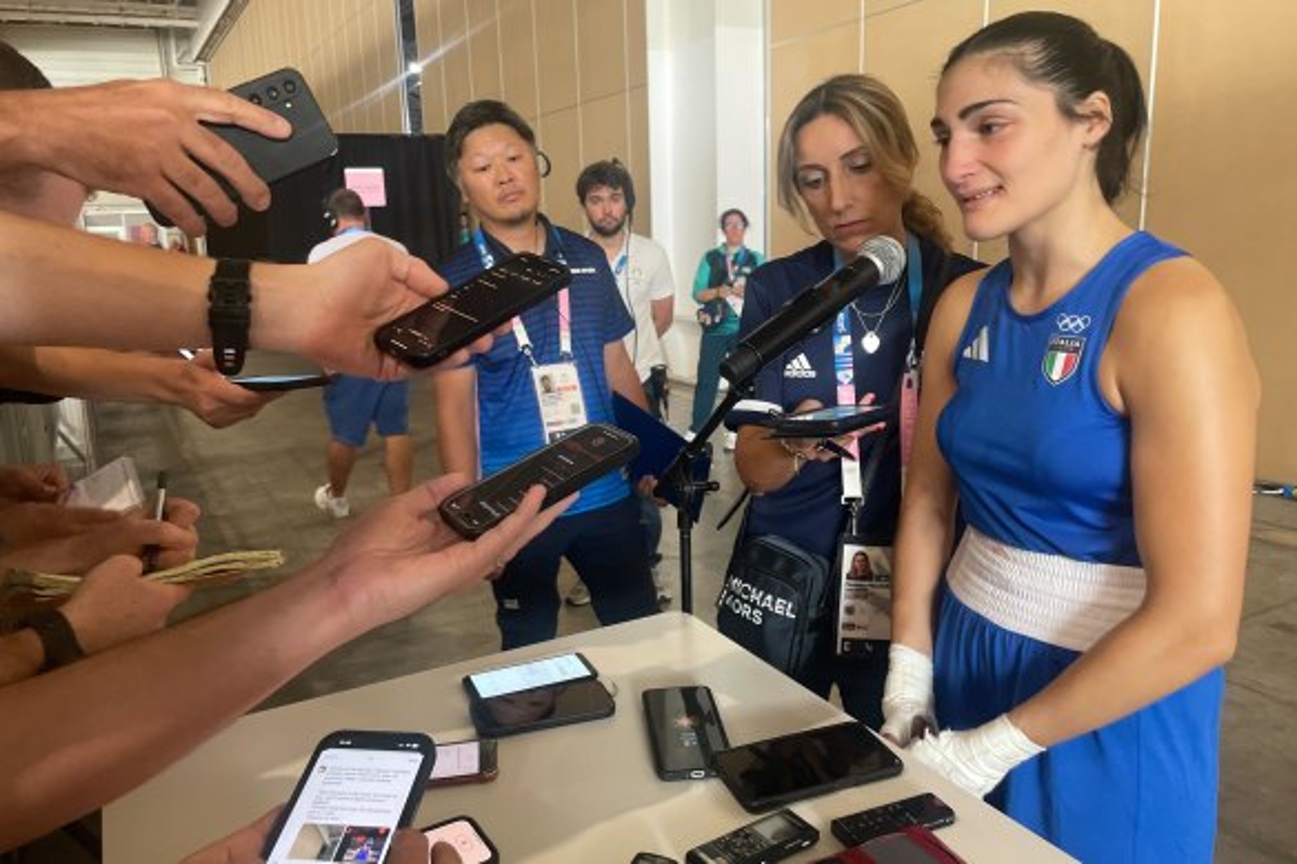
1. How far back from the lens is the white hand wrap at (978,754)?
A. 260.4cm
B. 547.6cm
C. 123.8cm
C
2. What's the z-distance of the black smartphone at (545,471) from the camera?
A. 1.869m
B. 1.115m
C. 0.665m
B
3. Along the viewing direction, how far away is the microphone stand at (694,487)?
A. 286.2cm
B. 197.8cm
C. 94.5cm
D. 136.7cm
D
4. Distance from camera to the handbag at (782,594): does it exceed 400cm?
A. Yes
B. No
B
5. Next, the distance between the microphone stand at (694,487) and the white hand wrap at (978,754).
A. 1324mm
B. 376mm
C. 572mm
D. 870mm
B
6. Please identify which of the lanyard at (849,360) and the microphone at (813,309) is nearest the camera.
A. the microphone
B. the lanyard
A
